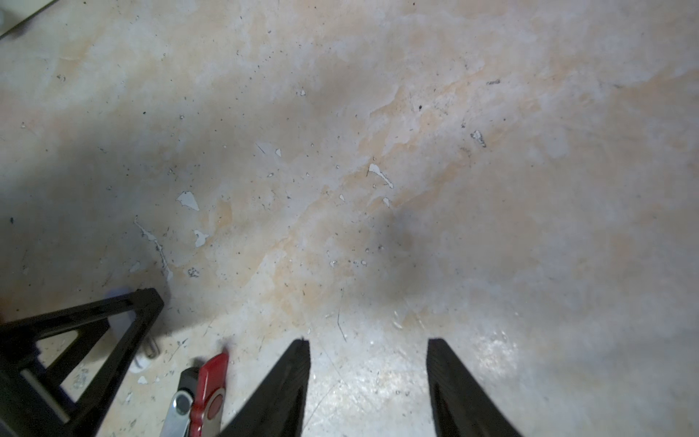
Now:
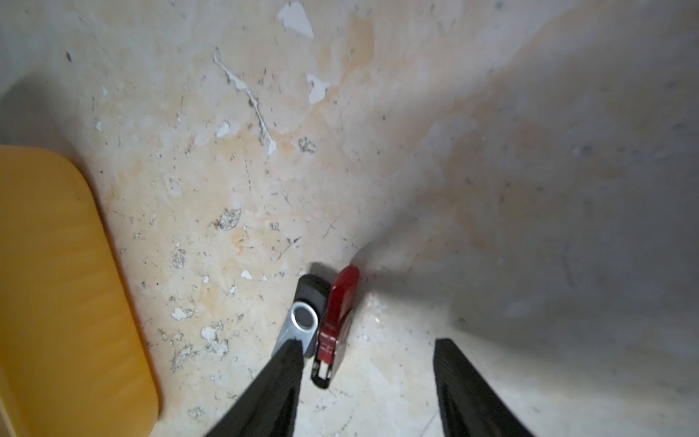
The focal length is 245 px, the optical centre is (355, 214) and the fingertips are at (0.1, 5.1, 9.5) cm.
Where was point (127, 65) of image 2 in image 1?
[64, 227]
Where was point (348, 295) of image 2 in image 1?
[213, 376]
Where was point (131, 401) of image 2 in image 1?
out of view
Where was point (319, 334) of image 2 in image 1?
[190, 415]
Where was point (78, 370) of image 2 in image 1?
out of view
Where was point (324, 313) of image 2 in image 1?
[196, 395]
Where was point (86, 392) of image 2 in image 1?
out of view
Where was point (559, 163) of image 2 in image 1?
[325, 270]
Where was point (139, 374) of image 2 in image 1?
out of view
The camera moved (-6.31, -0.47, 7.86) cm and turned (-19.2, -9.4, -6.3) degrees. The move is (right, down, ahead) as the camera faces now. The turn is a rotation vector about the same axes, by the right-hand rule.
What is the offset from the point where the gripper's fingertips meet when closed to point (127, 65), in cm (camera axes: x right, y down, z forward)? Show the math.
In image 1: (64, 227)
Lens distortion: small, but non-square pixels can throw off triangulation
Depth by eye ≈ 14.5 cm
Right of the camera ≈ -13.6 cm
Down from the camera ≈ -8.2 cm
From the fingertips = (right, down, depth) − fingertips = (-13.6, -8.2, 14.5) − (0.1, 5.1, 9.5) = (-13.7, -13.3, 5.0) cm
Between the fingers? no
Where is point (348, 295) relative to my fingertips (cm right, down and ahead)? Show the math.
In image 1: (213, 376)
Lens distortion: small
Without the rotation = (213, 376) rotated by (19.2, 9.4, 6.3) degrees = (267, 259)
Disparity in x = 267 − 348 = -81 px
Pixels from centre = 267 − 355 = -88 px
Depth = (focal length × move right − pixels from centre × move ahead) / disparity = (245 × (-6.31) − (-88) × 7.86) / (-81) = (-1545.95 − (-691.68)) / (-81) = -854.27 / (-81) = 10.5 cm
Right of the camera ≈ -0.3 cm
Down from the camera ≈ 3.3 cm
From the fingertips = (right, down, depth) − fingertips = (-0.3, 3.3, 10.5) − (0.1, 5.1, 9.5) = (-0.4, -1.8, 1.0) cm
Between the fingers? no
